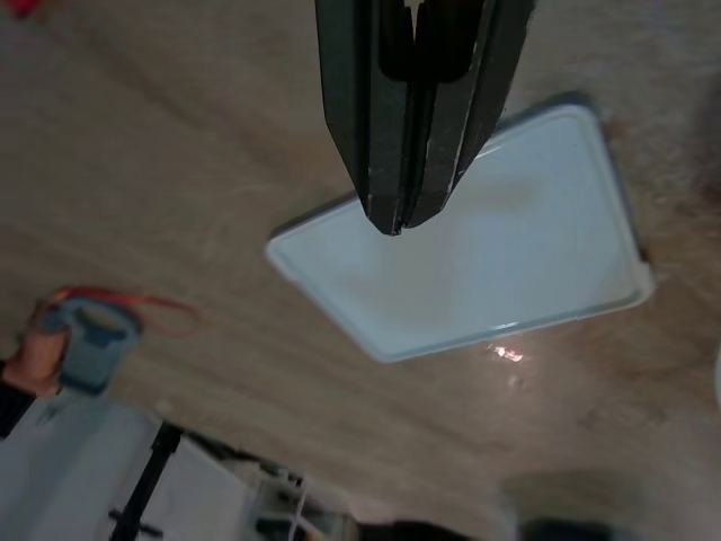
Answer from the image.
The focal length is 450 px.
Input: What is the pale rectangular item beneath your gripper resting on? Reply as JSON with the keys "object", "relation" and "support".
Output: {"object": "pale rectangular item", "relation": "on", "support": "brown surface"}
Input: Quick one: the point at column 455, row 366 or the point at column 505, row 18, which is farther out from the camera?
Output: Farther: the point at column 455, row 366
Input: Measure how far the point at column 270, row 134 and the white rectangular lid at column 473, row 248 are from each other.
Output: 5.1 inches
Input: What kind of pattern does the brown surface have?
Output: Wood-like streaks
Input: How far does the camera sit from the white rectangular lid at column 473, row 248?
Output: I'd estimate 10.2 inches.
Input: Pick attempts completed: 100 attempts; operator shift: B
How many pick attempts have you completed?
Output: 100 attempts
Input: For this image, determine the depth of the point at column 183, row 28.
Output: The camera is 7.6 inches from the point at column 183, row 28.
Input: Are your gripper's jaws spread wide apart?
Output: No, they are closed.
